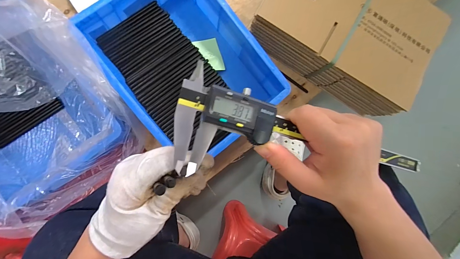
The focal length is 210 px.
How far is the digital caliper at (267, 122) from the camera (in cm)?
19.2
